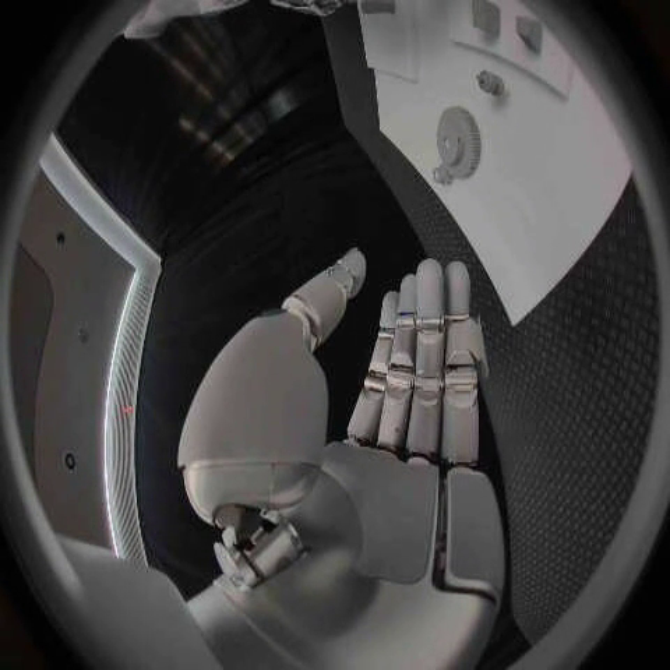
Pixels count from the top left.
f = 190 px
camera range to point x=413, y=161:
0.24 meters
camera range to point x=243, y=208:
1.19 meters
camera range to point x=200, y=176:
1.09 meters
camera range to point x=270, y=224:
1.06 meters
